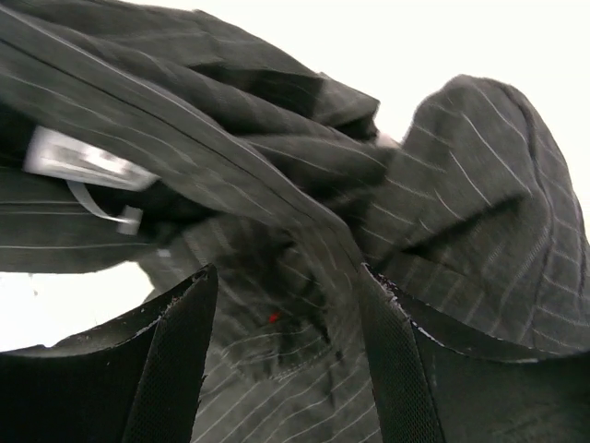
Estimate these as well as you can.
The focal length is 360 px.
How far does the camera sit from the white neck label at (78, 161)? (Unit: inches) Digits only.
4.9
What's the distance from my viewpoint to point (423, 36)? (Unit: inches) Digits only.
12.8
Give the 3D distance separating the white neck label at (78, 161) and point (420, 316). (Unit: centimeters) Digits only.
12.0
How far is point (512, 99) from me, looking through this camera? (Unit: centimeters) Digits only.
17.8
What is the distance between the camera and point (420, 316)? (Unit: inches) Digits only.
3.7
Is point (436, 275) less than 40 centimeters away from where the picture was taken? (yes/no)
Yes.
